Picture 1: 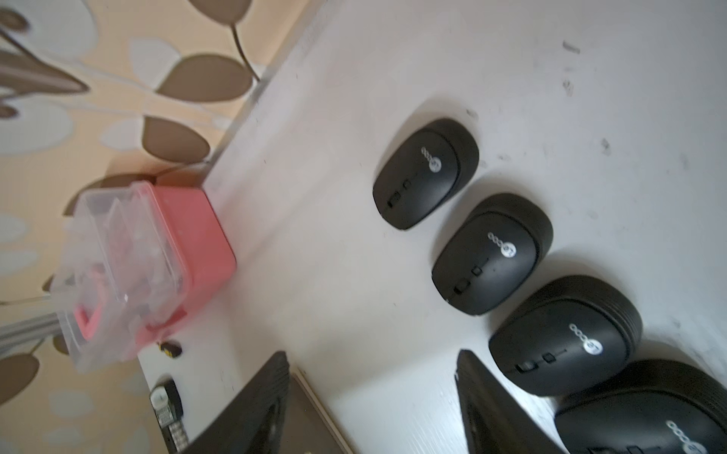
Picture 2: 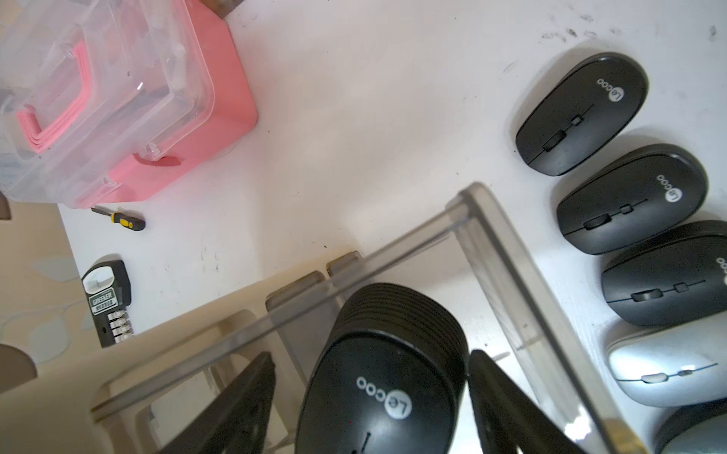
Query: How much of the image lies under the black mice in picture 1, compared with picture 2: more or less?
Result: less
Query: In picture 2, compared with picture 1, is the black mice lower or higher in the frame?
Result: higher
